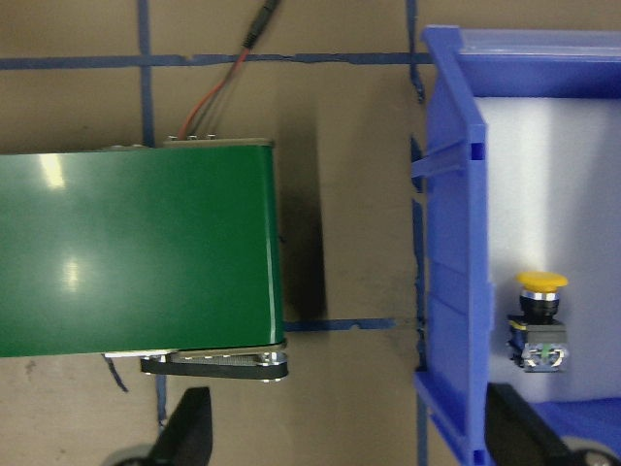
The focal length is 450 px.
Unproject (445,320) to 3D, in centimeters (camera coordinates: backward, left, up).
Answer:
(-35.6, -10.6, -6.8)

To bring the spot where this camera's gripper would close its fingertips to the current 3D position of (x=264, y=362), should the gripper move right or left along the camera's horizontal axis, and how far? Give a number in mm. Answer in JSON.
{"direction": "left", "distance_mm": 48}

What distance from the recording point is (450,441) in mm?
323

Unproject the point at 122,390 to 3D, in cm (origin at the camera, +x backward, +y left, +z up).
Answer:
(-40.9, 17.2, -14.2)

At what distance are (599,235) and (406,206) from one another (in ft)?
0.537

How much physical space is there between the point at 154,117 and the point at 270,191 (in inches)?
5.58

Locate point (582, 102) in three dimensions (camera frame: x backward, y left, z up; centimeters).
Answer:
(-37.6, -22.7, 11.1)

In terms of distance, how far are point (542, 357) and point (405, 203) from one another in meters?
0.168

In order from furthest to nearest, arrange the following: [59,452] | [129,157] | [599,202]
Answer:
[59,452] > [599,202] > [129,157]

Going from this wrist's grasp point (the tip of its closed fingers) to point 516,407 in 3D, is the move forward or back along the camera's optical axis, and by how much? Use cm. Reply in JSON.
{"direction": "back", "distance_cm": 3.4}

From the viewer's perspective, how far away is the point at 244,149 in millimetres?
330

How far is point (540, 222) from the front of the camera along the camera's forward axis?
380 mm

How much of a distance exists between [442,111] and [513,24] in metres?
0.143

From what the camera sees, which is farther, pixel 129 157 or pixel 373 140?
pixel 373 140

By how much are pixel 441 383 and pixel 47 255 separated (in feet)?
1.060

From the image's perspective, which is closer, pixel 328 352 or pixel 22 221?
pixel 22 221

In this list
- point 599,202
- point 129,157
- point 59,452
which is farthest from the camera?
point 59,452

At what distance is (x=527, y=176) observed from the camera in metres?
0.377

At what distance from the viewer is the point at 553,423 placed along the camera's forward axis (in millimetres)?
360

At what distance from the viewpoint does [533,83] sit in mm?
358

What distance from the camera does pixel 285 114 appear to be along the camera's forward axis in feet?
1.310

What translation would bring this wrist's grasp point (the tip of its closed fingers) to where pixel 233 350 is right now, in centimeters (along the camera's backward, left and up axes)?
(-17.9, 7.1, -3.0)

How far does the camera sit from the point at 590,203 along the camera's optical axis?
38.0 cm

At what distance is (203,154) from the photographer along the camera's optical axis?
33.0 cm

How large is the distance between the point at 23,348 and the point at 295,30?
1.104ft

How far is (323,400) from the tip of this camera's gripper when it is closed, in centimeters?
27.1

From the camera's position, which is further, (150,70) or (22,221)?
(150,70)
